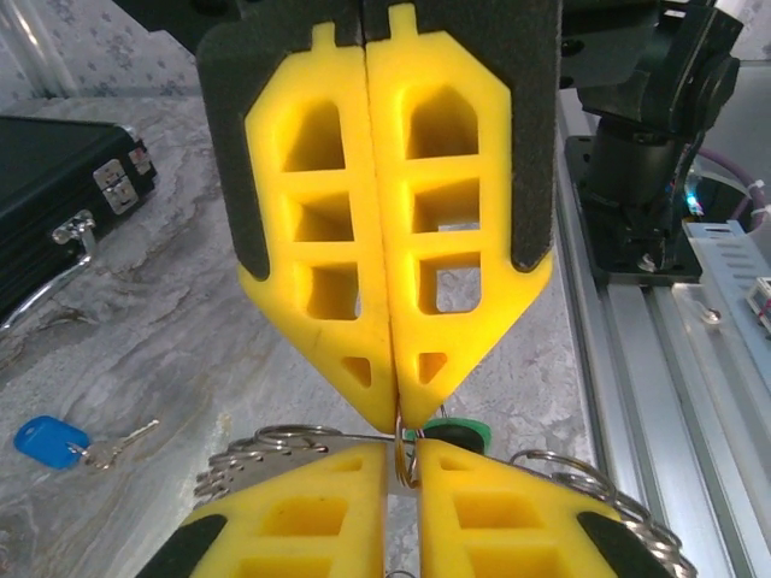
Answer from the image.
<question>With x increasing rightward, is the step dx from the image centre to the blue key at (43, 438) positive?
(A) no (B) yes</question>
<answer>(A) no</answer>
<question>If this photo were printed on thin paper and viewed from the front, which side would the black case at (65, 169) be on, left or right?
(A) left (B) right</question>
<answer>(A) left</answer>
